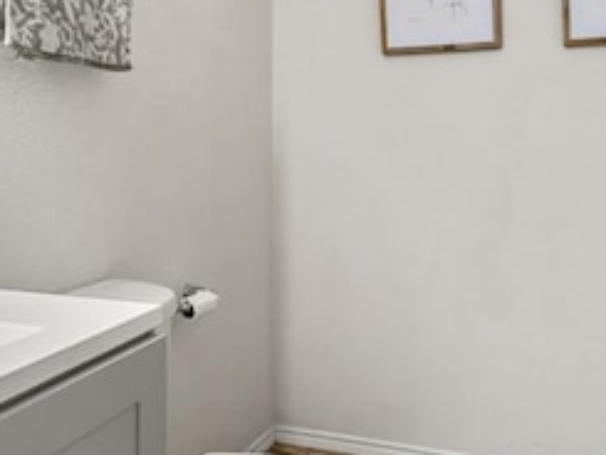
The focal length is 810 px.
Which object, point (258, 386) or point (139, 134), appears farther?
point (258, 386)

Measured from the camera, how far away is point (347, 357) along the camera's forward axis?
273cm

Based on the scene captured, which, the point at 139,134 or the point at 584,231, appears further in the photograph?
the point at 584,231

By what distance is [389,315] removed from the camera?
2665 millimetres

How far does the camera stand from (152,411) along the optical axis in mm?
1056

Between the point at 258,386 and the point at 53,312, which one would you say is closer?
the point at 53,312

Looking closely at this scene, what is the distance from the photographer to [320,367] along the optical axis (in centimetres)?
276

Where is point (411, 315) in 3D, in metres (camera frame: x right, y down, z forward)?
(0.34, 0.27, 2.64)

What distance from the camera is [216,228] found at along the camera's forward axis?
2.33 m

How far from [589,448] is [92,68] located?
5.98 feet

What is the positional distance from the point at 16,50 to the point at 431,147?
1.48m

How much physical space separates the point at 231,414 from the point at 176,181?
77cm

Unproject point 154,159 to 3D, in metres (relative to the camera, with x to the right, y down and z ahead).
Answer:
(-0.37, -0.17, 1.99)

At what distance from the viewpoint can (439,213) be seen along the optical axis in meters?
2.57

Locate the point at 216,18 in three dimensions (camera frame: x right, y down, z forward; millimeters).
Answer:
(-252, -607, 2270)

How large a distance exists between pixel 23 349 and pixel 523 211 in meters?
1.91

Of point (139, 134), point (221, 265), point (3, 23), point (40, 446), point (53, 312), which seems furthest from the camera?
point (221, 265)

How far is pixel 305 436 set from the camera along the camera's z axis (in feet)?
9.19

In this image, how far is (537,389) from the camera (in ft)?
8.34

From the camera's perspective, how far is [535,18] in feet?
7.90

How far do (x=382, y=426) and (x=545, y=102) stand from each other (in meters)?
1.15

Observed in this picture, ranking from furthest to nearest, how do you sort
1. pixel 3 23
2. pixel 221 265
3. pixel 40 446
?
1. pixel 221 265
2. pixel 3 23
3. pixel 40 446

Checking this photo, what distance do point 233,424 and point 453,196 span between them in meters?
0.96
